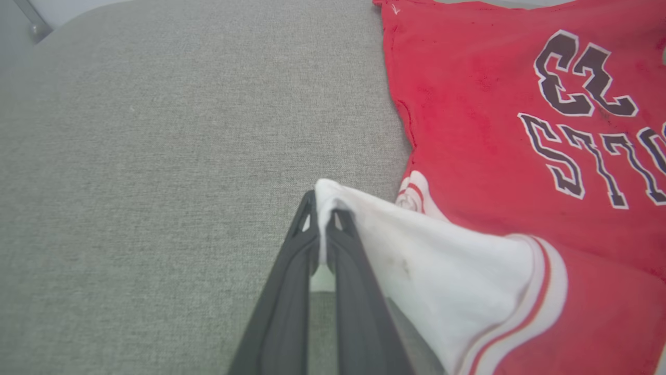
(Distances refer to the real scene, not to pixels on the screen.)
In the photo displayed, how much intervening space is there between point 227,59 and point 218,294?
0.196 metres

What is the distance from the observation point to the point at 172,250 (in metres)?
0.137

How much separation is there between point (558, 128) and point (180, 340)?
27.6 cm

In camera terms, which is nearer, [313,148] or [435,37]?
[313,148]

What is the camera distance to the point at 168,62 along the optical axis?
22.5 centimetres

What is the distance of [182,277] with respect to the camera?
13.0 cm

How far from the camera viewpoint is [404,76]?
0.211 metres

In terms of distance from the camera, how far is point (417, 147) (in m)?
0.169

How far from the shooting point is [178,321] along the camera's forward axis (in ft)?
0.398

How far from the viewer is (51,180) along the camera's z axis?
15.8cm

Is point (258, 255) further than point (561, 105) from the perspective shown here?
No

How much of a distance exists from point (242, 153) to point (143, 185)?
0.206ft

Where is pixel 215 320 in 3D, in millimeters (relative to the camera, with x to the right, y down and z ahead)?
(-56, 69, 122)

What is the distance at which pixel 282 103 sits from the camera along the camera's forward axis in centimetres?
19.4

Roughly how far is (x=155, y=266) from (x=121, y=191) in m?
0.057

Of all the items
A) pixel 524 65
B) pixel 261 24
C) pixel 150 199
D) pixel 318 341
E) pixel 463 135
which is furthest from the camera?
pixel 261 24

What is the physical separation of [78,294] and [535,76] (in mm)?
356

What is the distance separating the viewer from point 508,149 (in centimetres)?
17.2

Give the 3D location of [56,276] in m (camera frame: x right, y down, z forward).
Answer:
(-0.147, 0.053, 0.129)

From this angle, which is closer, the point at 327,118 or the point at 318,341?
the point at 318,341

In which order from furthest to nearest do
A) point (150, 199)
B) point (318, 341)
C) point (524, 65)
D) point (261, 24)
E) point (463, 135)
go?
point (261, 24)
point (524, 65)
point (463, 135)
point (150, 199)
point (318, 341)

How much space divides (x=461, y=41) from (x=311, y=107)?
0.546ft

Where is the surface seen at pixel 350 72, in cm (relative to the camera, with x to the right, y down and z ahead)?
(1.7, -9.2, 21.7)
